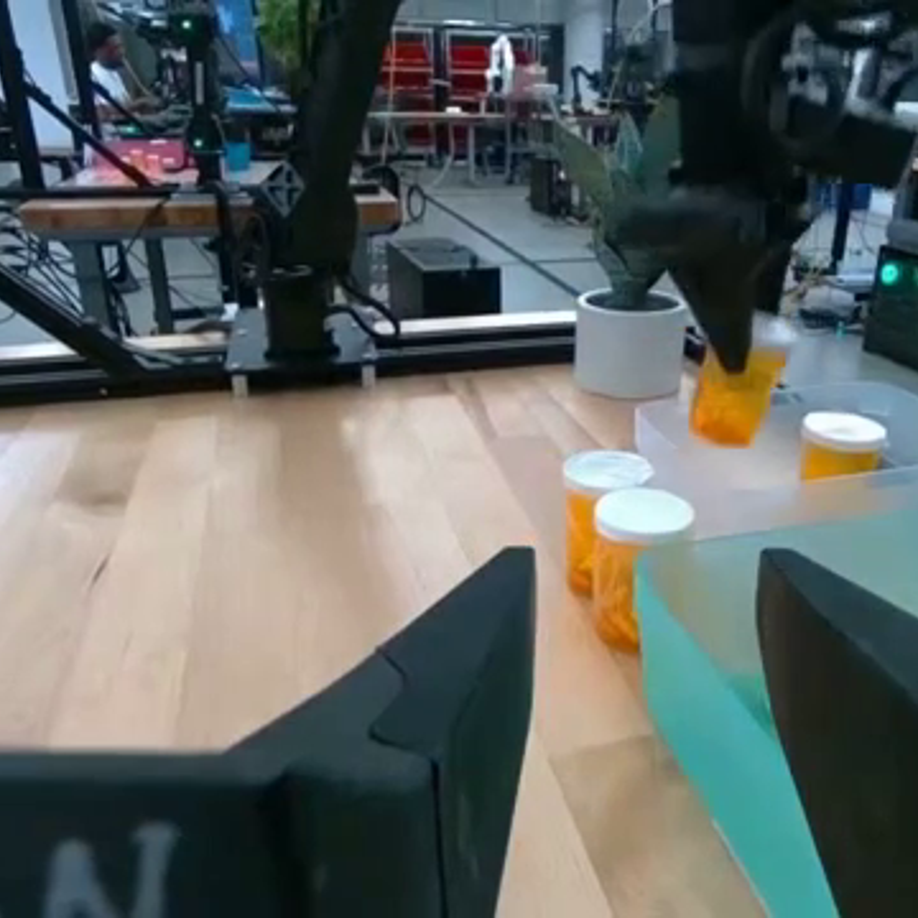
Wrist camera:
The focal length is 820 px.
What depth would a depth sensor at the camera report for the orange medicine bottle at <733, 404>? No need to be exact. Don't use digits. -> Seventeen inches.
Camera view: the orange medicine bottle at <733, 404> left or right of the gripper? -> Right.
